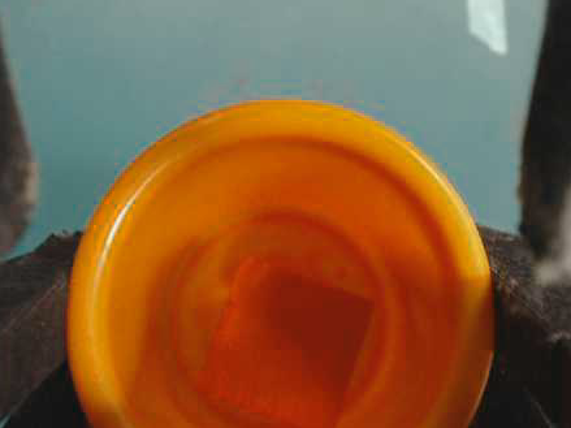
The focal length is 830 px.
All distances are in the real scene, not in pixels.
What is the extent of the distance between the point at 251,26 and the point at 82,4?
0.056 m

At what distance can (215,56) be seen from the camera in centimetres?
26.9

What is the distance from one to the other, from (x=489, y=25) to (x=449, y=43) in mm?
14

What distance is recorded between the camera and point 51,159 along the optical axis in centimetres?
26.8

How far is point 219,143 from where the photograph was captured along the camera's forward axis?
0.115m

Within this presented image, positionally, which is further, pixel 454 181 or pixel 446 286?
pixel 454 181

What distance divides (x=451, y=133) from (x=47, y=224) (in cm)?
13.3

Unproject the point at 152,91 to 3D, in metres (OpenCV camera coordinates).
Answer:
(-0.043, -0.040, 0.269)

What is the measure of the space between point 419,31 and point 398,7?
11 millimetres

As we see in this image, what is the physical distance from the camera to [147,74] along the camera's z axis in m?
0.269

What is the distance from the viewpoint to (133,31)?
0.887 feet

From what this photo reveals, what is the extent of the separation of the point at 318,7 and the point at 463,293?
0.582ft

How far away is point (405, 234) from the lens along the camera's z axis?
120 mm

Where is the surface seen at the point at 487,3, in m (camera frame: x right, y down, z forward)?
(0.066, -0.069, 0.268)

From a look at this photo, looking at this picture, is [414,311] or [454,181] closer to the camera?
[414,311]

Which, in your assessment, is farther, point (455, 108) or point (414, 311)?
point (455, 108)

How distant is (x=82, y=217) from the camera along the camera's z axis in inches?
10.46

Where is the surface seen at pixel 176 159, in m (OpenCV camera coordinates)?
(-0.015, -0.008, 0.115)

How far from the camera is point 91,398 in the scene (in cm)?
11.0

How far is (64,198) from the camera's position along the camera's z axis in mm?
266

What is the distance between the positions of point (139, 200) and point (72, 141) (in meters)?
0.163
